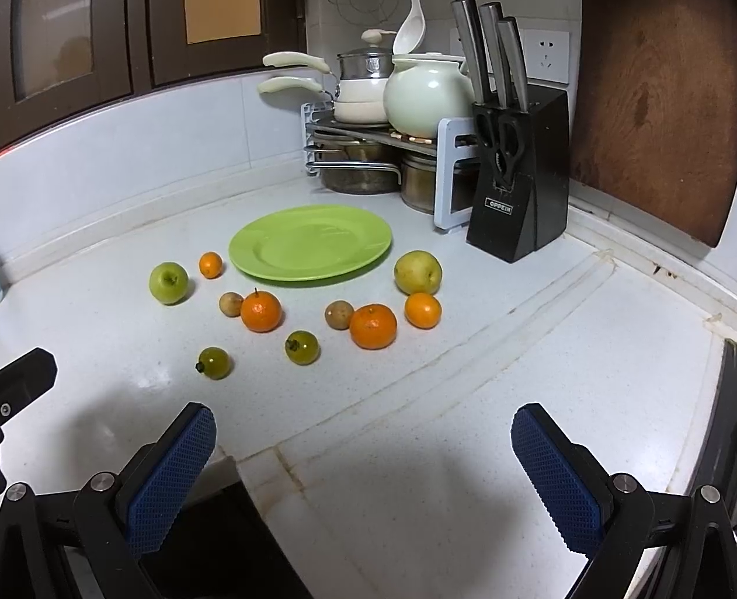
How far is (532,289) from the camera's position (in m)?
0.403

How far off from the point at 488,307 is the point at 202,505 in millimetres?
334

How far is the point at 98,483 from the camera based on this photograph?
59 mm

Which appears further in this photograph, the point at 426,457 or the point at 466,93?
the point at 466,93

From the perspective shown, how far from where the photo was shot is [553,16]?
376mm

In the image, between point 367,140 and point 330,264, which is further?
point 367,140

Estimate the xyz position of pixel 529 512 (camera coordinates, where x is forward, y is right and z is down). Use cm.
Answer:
(19.4, 10.9, 14.3)

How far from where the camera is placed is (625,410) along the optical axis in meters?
0.251

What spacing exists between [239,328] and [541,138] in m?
0.402

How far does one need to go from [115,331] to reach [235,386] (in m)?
0.196

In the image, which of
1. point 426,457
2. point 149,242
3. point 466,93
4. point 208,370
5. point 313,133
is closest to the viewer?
point 426,457

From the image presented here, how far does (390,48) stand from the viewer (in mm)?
561

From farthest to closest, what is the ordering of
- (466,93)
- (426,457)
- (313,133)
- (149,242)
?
(313,133) > (149,242) > (466,93) > (426,457)

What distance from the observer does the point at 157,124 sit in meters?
0.538

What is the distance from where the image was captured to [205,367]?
11.32 inches

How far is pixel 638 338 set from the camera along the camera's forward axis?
0.323m

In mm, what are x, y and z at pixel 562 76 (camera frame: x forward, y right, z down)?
(424, 306, -348)

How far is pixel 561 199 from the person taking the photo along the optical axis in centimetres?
46.4

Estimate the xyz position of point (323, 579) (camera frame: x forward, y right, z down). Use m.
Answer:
(0.166, -0.026, 0.167)

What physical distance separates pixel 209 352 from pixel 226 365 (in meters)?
0.019

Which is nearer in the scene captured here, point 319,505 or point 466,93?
point 319,505

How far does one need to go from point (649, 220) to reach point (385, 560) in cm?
54.9

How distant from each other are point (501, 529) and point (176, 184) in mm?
747
